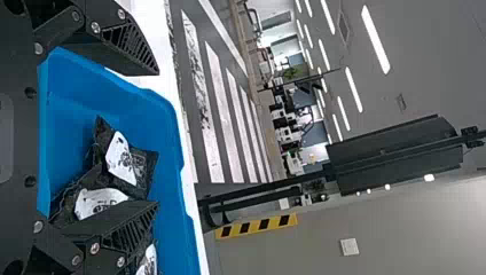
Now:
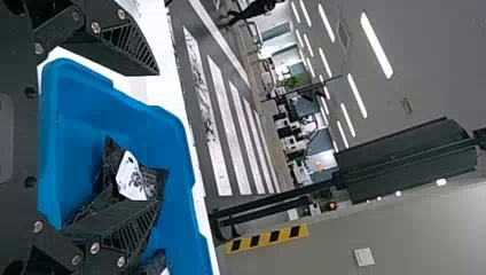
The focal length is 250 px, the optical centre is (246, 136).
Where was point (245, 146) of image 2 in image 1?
[240, 135]
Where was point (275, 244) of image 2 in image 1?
[264, 232]
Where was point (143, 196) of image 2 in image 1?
[132, 176]
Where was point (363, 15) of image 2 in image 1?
[365, 8]
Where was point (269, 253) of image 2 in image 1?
[258, 240]
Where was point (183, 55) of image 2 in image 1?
[181, 40]
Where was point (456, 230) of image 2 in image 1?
[439, 224]
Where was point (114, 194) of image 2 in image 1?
[103, 172]
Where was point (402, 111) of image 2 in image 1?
[397, 107]
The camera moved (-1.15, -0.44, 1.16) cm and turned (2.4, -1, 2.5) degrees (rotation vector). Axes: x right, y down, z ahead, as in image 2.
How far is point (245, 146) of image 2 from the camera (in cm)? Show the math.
In image 1: (240, 135)
Lens distortion: small
Without the rotation = (240, 135) rotated by (-2.4, 1, -2.5) degrees = (245, 146)
Shift in x = 245 - 245 = 0 px, too small to triangulate
Estimated depth: about 441.0 cm
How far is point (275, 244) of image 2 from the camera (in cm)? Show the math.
In image 1: (264, 232)
Lens distortion: small
Without the rotation = (264, 232) rotated by (-2.4, 1, -2.5) degrees = (273, 243)
Shift in x = 273 - 275 = -2 px, too small to triangulate
Estimated depth: about 222.4 cm
